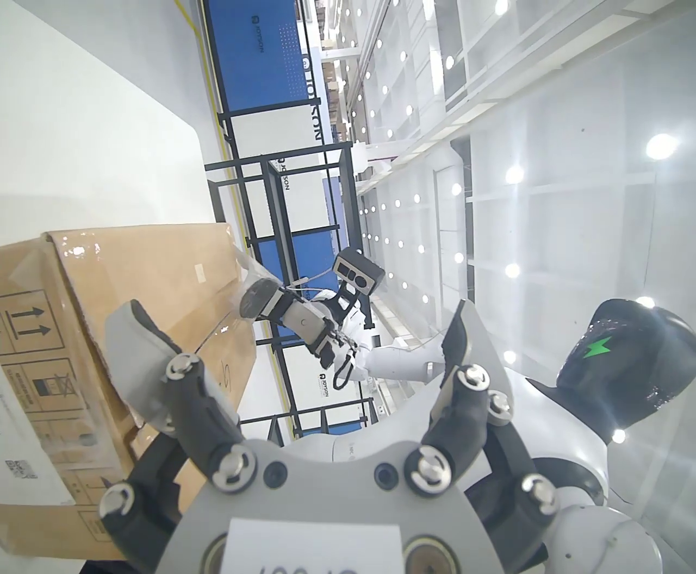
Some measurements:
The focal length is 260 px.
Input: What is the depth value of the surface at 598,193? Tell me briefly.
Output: Approximately 3.04 m.
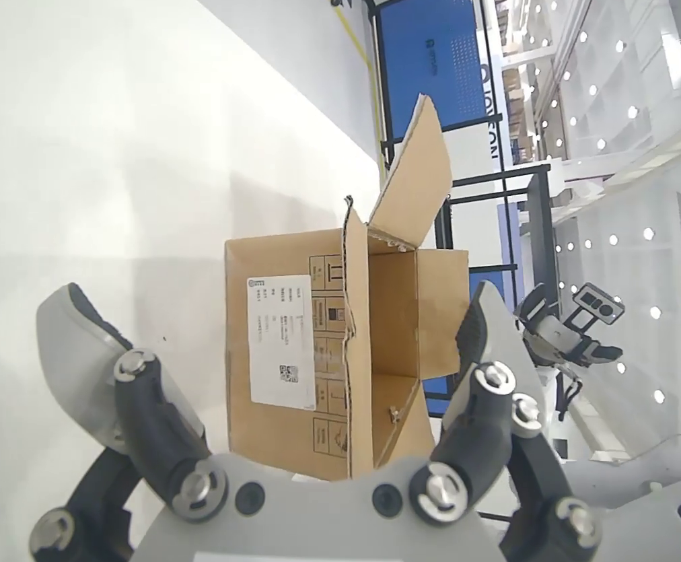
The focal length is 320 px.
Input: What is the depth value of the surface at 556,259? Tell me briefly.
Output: Approximately 1.05 m.
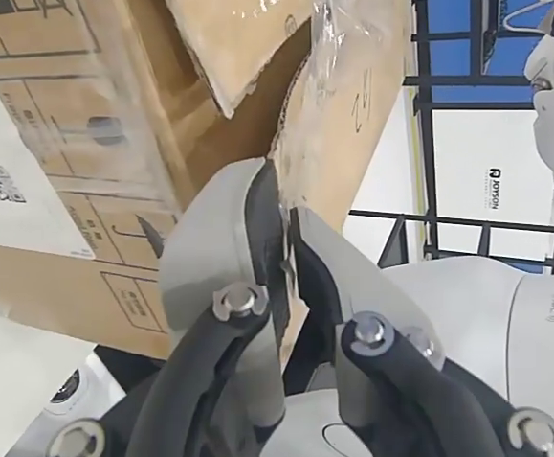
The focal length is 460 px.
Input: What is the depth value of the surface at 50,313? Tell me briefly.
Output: Approximately 0.23 m.
